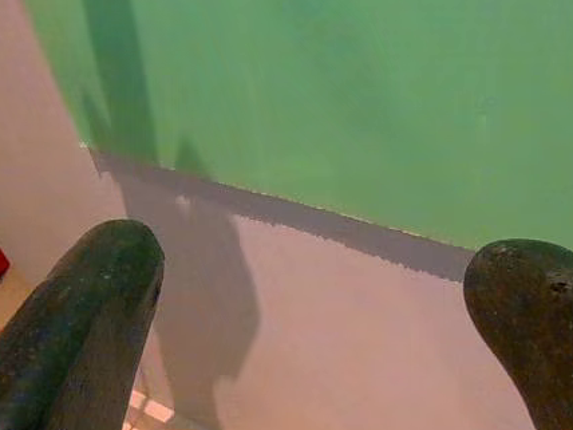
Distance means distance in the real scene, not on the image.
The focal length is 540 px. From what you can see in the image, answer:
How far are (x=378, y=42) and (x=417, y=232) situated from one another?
0.339 ft

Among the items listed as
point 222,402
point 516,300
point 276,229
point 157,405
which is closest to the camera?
point 516,300

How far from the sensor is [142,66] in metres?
0.314

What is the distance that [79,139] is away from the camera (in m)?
0.393

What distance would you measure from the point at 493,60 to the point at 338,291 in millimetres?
210

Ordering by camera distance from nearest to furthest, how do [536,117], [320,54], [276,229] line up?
[536,117] → [320,54] → [276,229]

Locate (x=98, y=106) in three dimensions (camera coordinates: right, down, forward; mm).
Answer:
(-126, -72, 359)

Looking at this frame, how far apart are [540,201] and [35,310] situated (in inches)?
8.92

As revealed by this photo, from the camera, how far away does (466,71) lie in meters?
0.222

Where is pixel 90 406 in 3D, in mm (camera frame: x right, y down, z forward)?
(-25, 24, 68)

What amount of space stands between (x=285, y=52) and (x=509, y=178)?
0.389ft

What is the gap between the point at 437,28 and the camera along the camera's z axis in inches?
8.57

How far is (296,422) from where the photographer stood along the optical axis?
1.928ft

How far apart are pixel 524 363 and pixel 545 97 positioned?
6.29 inches

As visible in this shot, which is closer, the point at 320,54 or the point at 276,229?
the point at 320,54

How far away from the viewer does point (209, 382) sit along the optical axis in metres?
0.637

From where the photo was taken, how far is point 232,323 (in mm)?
498

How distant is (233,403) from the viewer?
2.127 feet

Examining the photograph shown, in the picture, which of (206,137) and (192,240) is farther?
(192,240)

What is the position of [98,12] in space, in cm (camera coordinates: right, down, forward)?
(-10.7, -11.5, 30.5)

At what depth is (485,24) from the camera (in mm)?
208

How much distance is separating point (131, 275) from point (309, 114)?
202 mm

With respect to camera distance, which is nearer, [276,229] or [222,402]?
[276,229]
